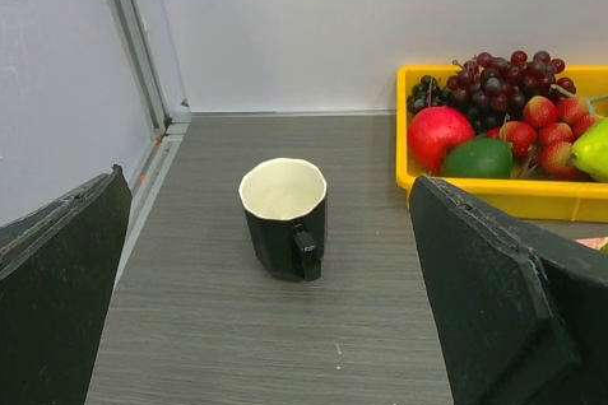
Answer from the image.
* **true width of the black cup at (284, 192):** 7 cm
* **the black cup at (284, 192) distance to camera:** 51 cm
* **the black cup at (284, 192) end-to-end length:** 12 cm
